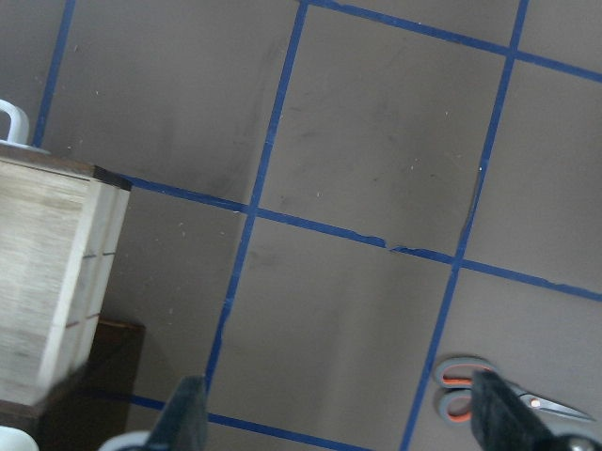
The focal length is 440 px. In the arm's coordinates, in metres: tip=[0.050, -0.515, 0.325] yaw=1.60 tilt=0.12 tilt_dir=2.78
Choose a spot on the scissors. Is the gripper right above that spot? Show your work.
Scissors: pixel (461, 384)
Going straight down, the gripper lands at: (303, 281)
Error right in the picture: about 0.179 m
Error up in the picture: about -0.122 m
Picture right, in the arm's axes = (cos(yaw), sin(yaw)) = (cos(1.60), sin(1.60)) = (-0.029, 1.000)
Picture up, in the arm's axes = (-sin(yaw), cos(yaw)) = (-1.000, -0.029)
Move = error right * picture right + error up * picture up = 0.179 * (-0.029, 1.000) + (-0.122) * (-1.000, -0.029) = (0.117, 0.183) m
Goal = tip + move = (0.050, -0.515) + (0.117, 0.183) = (0.167, -0.332) m
Length of the move = sqrt(0.117^2 + 0.183^2) = 0.217 m
Lined up (within 0.02 m)? 0.217 >= 0.02, so no
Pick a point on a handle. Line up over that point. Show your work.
Handle: pixel (20, 121)
Going straight down, the gripper lands at: (303, 281)
Error right in the picture: about -0.217 m
Error up in the picture: about 0.143 m
Picture right, in the arm's axes = (cos(yaw), sin(yaw)) = (cos(1.60), sin(1.60)) = (-0.029, 1.000)
Picture up, in the arm's axes = (-sin(yaw), cos(yaw)) = (-1.000, -0.029)
Move = error right * picture right + error up * picture up = -0.217 * (-0.029, 1.000) + 0.143 * (-1.000, -0.029) = (-0.137, -0.221) m
Goal = tip + move = (0.050, -0.515) + (-0.137, -0.221) = (-0.087, -0.736) m
Length of the move = sqrt((-0.137)^2 + (-0.221)^2) = 0.260 m
Already lined up (within 0.02 m)? 0.260 >= 0.02, so no
